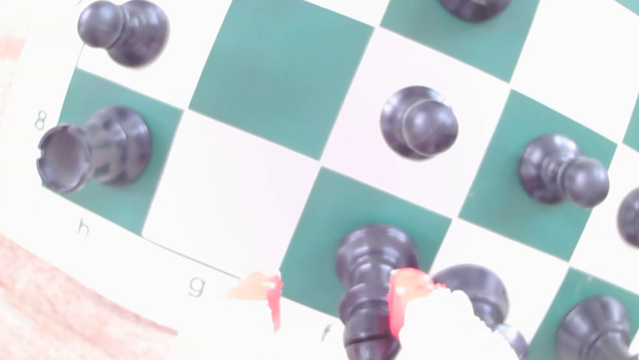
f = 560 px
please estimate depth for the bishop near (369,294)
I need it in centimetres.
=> 11.4 centimeters.
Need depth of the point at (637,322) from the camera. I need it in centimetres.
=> It's roughly 14.1 centimeters from the lens.
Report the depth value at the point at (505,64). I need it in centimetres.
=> Depth: 13.2 centimeters.
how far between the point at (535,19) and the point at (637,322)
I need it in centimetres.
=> Best guess: 9.7 centimeters.
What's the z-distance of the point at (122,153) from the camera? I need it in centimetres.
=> Around 12.7 centimeters.
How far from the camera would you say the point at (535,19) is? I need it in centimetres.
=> Estimated at 13.0 centimeters.
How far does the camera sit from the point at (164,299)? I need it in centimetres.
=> It's roughly 14.6 centimeters from the lens.
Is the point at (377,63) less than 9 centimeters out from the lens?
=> No
